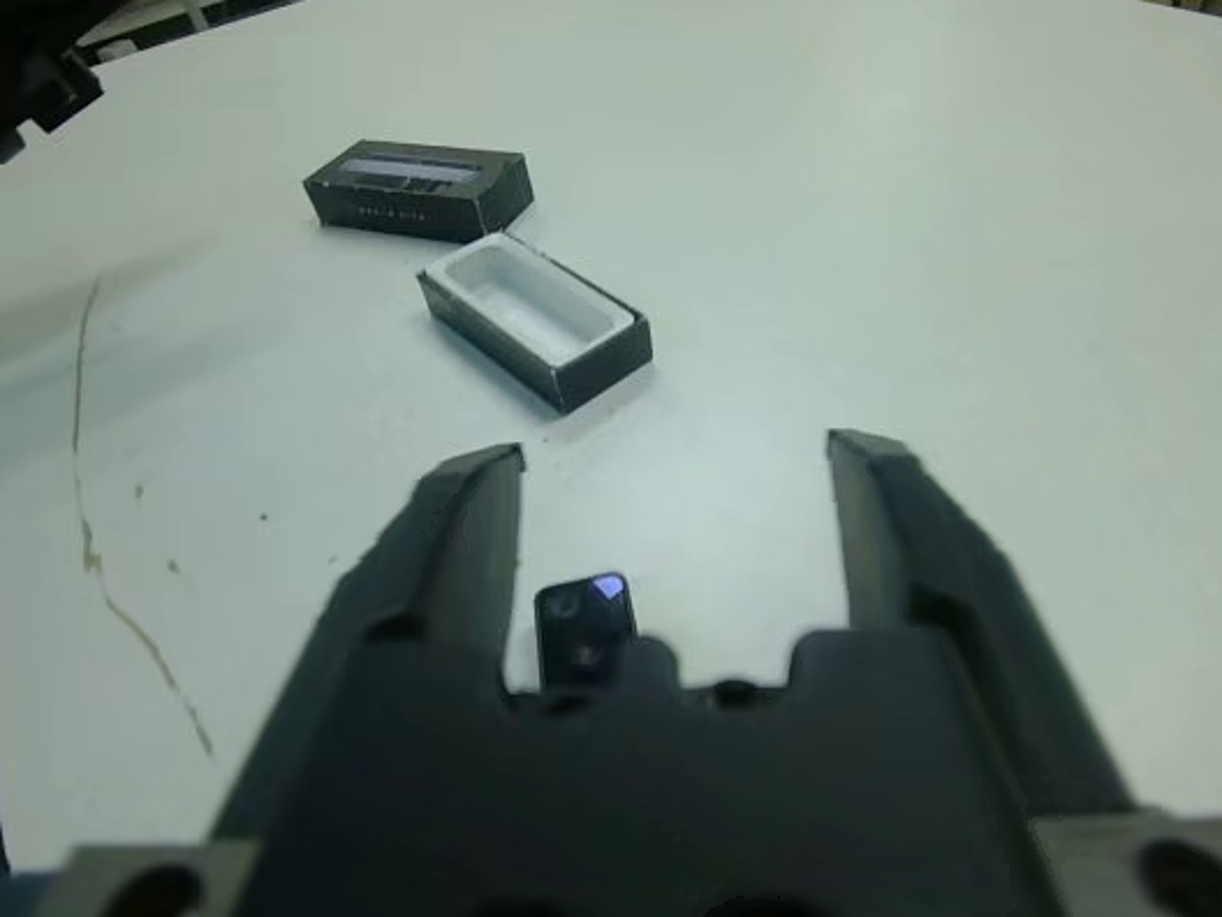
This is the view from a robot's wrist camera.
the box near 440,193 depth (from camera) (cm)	35.6
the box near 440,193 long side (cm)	12.6
